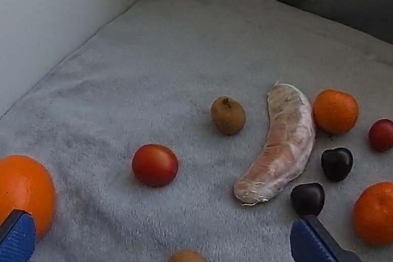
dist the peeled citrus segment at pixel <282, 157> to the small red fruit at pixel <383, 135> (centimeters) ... 8.6
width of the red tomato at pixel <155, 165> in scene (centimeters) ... 3.4
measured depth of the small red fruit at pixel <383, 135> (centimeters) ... 19.0
